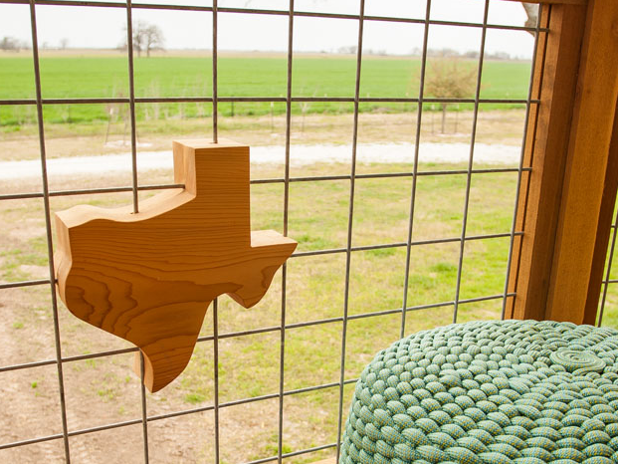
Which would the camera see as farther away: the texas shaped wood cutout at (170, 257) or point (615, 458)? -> texas shaped wood cutout at (170, 257)
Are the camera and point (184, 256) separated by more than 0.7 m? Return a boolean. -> True
